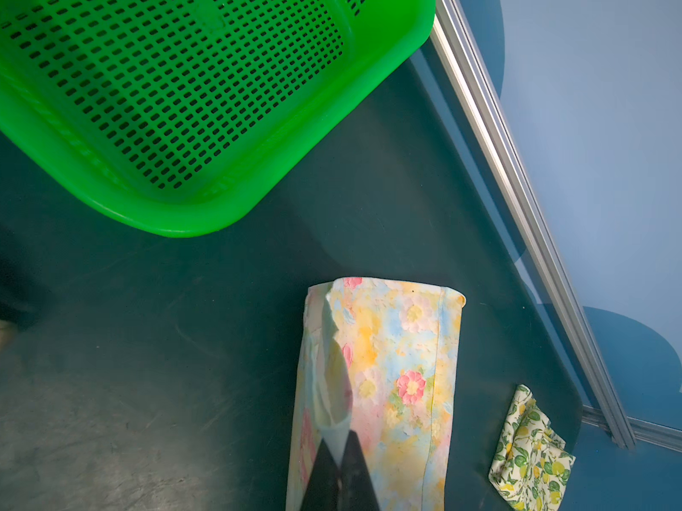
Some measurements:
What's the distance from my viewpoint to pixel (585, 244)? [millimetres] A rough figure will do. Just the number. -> 472
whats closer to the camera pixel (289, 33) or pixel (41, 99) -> pixel (41, 99)
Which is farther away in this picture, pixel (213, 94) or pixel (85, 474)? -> pixel (213, 94)
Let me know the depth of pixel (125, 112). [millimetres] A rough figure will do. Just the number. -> 241
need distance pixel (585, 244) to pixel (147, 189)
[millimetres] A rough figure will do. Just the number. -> 609
